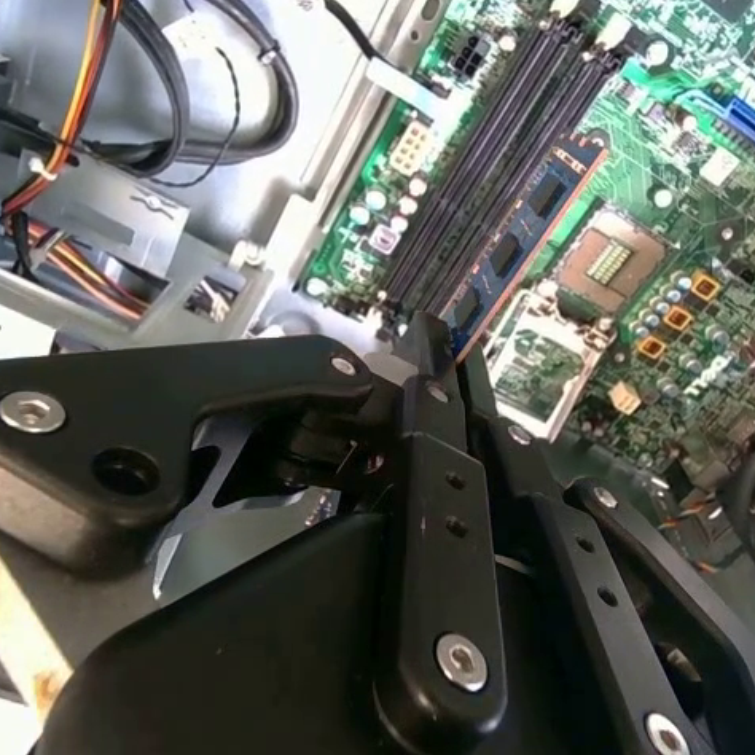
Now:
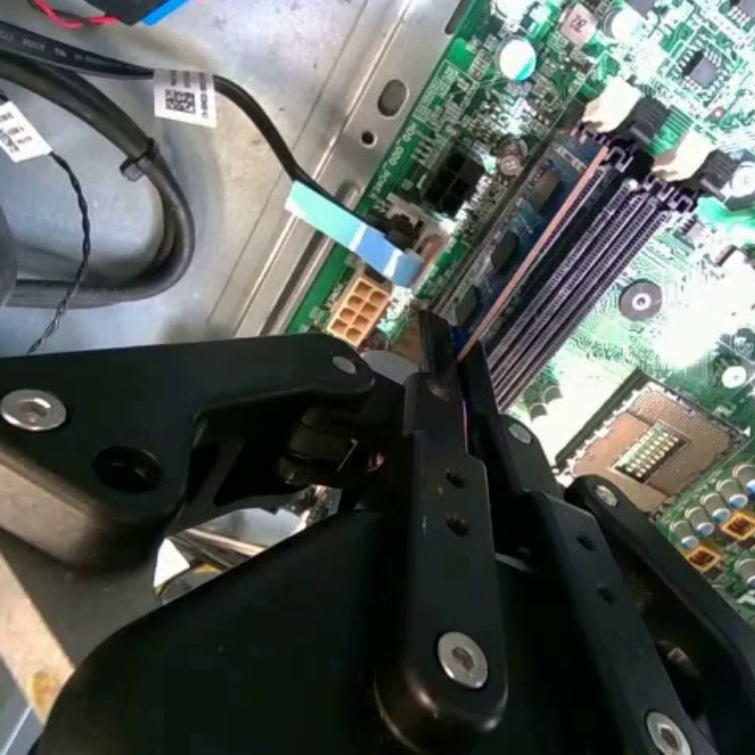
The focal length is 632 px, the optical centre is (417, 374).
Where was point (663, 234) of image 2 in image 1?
[608, 94]
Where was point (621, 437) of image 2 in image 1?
[589, 249]
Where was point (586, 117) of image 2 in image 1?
[552, 8]
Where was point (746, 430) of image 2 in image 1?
[676, 244]
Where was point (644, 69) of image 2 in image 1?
out of view
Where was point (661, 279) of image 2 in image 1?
[609, 127]
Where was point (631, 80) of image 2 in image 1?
out of view
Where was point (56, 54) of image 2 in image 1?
out of view
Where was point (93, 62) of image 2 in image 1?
out of view
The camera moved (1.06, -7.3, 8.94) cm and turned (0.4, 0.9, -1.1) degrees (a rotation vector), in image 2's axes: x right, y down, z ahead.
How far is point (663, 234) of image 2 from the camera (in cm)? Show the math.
In image 1: (608, 94)
Lens distortion: small
Without the rotation = (608, 94) rotated by (-0.4, -0.9, 1.1) degrees = (602, 104)
Shift in y = 104 - 234 = -130 px
Pixels from centre = 104 - 374 = -270 px
Depth = (focal length * move down - pixels from centre * move ahead) / shift = (632 * (-7.3) - (-270) * 8.94) / (-130) = (-4613.6 - (-2413.8)) / (-130) = -2199.8 / (-130) = 16.9 cm
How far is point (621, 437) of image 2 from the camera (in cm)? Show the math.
In image 1: (589, 249)
Lens distortion: small
Without the rotation = (589, 249) rotated by (-0.4, -0.9, 1.1) degrees = (580, 257)
Shift in y = 257 - 437 = -180 px
Pixels from centre = 257 - 374 = -117 px
Depth = (focal length * move down - pixels from centre * move ahead) / shift = (632 * (-7.3) - (-117) * 8.94) / (-180) = (-4613.6 - (-1045.98)) / (-180) = -3567.62 / (-180) = 19.8 cm
